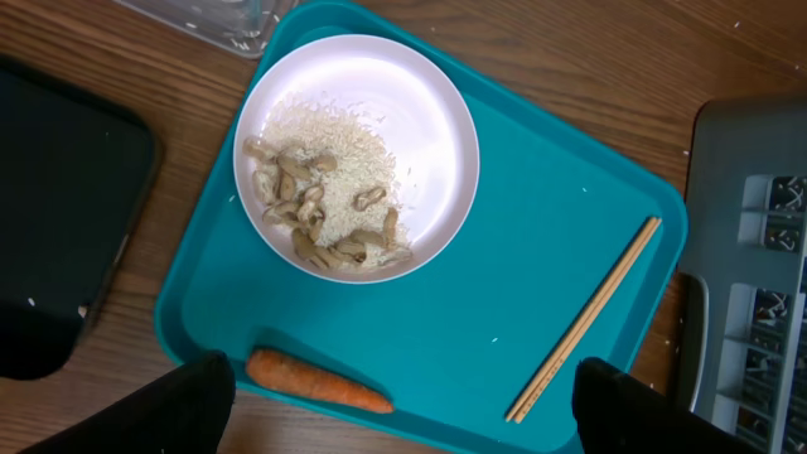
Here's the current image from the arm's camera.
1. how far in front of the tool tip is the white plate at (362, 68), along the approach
26.4 cm.
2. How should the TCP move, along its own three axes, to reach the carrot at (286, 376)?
Go 8.8 cm to the left, 16.3 cm down and 15.5 cm forward.
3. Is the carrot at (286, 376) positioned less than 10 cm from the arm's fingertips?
No
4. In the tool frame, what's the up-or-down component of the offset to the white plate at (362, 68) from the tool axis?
The white plate at (362, 68) is 4.4 cm up.
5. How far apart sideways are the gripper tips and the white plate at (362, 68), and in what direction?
Maybe 3.2 cm to the left.
